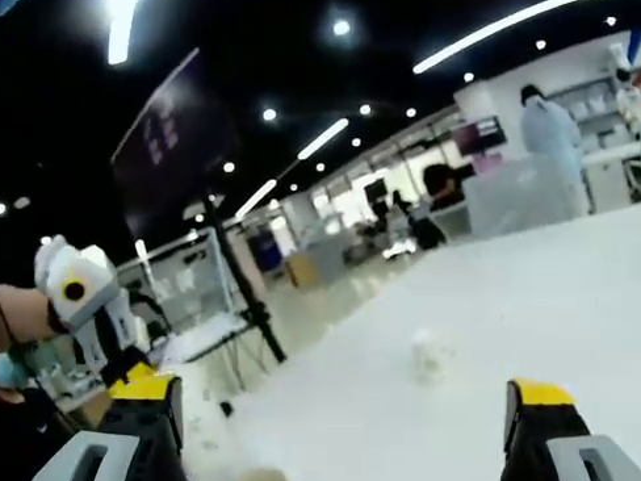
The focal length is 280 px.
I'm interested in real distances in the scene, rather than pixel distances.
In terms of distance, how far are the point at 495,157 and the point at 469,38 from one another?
5.137 feet

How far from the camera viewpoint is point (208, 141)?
601mm

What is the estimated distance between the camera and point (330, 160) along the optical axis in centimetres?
542.6

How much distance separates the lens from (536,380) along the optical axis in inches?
9.60

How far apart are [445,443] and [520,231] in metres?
0.914

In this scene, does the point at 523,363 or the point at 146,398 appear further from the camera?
the point at 523,363

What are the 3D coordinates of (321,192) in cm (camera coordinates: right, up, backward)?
(0.8, 94.7, -545.9)

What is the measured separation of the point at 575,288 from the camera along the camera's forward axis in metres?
0.361

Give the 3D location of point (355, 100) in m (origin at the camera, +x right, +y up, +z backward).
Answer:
(0.508, 2.210, -3.976)

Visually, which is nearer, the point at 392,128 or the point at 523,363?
the point at 523,363

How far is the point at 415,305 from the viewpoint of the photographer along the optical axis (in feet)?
2.303

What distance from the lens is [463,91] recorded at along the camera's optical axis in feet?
13.480

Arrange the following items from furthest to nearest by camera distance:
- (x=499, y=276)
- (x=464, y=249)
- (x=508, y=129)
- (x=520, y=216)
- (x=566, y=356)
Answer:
(x=508, y=129)
(x=464, y=249)
(x=520, y=216)
(x=499, y=276)
(x=566, y=356)

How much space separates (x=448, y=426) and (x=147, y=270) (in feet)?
21.031

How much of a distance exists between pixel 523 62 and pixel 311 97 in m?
3.650

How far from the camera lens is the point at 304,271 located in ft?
17.593

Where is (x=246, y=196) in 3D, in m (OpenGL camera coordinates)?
(-1.468, 0.878, -5.344)

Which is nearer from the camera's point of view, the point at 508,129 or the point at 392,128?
the point at 508,129

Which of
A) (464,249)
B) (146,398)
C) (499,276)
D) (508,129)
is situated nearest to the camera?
(146,398)

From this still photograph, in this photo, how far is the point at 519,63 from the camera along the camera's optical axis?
305.7cm

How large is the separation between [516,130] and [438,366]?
4828 millimetres

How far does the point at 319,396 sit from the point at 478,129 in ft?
9.657

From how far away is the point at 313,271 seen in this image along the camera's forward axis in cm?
535.8
